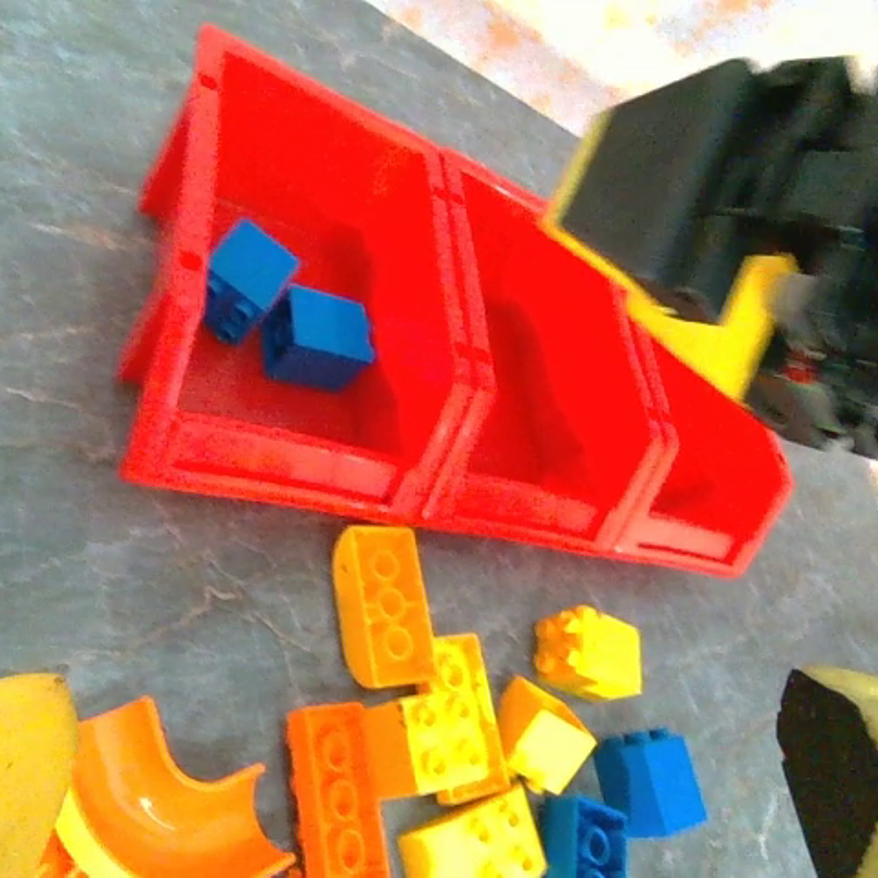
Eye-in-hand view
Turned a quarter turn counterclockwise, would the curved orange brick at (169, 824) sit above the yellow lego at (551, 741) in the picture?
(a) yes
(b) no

b

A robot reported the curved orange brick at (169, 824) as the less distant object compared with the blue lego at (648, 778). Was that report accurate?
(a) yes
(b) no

a

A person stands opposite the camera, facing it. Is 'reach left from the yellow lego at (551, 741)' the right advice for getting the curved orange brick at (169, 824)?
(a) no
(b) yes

a

